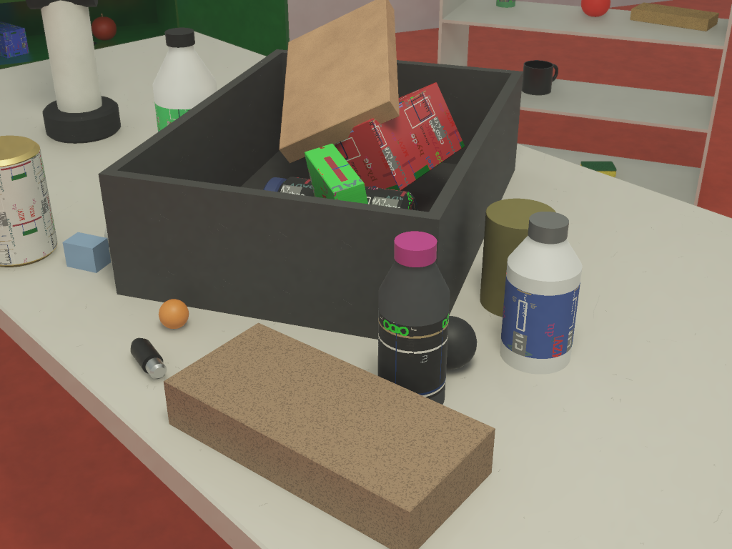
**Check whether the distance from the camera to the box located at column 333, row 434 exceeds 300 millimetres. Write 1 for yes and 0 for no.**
1

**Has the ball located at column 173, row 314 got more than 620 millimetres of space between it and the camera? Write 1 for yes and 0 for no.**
1

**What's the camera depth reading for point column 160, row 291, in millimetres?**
836

